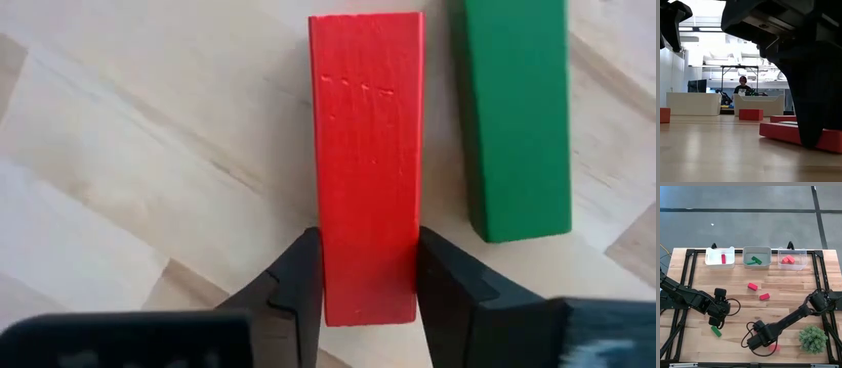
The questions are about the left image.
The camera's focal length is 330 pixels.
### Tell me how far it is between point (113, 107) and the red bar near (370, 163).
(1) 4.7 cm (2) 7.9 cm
2

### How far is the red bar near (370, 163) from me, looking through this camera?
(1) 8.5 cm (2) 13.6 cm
1

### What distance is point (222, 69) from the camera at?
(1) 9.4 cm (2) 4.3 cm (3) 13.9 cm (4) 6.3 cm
1

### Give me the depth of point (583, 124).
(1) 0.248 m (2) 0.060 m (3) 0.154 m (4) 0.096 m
4

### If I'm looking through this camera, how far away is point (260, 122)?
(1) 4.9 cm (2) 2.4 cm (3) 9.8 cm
3

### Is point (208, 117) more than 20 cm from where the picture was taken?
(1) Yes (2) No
2

